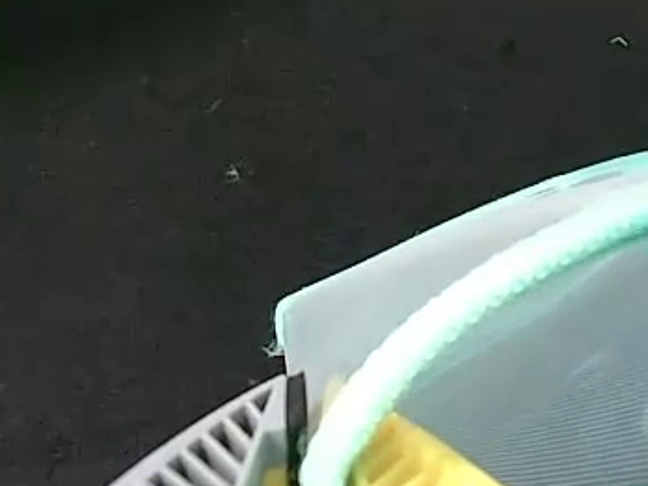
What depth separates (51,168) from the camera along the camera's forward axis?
39.7 centimetres

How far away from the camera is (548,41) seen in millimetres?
396

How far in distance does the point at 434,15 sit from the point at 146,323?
206mm

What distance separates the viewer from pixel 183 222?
1.208ft

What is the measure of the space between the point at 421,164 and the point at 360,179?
0.089 ft

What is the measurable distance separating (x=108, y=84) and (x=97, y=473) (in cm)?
20.2

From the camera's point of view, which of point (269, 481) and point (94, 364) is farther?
point (94, 364)

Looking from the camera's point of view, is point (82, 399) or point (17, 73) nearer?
point (82, 399)

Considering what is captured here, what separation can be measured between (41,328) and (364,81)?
0.594 feet

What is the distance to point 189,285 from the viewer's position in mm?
349

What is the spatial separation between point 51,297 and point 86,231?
3.4 cm

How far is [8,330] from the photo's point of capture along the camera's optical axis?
34.7cm

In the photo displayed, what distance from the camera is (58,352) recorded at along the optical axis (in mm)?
337

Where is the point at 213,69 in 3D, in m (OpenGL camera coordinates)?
(-0.054, 0.085, -0.419)

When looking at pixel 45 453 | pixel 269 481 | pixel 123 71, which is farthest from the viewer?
pixel 123 71

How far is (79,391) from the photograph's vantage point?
0.325 m

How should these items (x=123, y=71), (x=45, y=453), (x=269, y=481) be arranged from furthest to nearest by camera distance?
(x=123, y=71) → (x=45, y=453) → (x=269, y=481)

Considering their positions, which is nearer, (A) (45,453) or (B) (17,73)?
(A) (45,453)

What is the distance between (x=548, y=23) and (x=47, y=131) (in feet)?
0.802

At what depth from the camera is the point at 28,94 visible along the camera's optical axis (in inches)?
16.81

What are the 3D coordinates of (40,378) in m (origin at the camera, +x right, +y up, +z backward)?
(-0.110, -0.053, -0.331)

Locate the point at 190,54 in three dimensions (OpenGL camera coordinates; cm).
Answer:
(-6.6, 9.4, -42.7)

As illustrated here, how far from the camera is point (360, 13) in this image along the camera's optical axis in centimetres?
42.7
